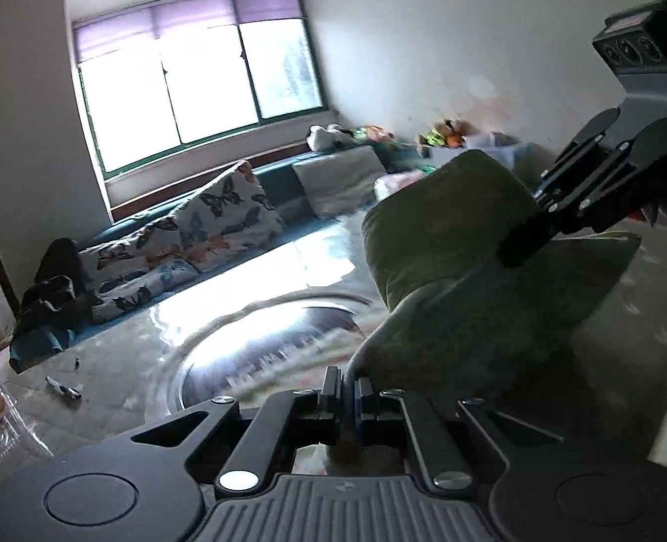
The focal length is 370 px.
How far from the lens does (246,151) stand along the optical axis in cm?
279.6

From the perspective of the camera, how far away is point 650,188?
0.13 m

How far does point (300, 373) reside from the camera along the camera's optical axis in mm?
349

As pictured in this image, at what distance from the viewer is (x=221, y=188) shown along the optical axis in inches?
77.74

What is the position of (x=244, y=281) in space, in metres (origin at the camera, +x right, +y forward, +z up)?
(-0.156, 0.627, -0.017)

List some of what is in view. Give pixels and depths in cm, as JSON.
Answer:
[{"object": "green garment", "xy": [463, 256], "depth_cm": 19.0}]

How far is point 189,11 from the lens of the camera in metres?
2.29

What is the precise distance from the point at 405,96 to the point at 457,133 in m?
0.57

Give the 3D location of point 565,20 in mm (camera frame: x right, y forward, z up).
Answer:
(1142, 1230, 1282)

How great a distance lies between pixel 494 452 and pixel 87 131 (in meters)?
2.62

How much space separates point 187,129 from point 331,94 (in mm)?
1336

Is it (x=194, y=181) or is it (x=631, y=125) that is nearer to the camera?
(x=631, y=125)

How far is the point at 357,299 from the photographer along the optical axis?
459 millimetres

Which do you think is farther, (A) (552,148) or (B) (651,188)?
(A) (552,148)

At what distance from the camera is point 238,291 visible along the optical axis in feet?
1.91

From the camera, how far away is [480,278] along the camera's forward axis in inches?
7.29

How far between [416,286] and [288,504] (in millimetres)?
151
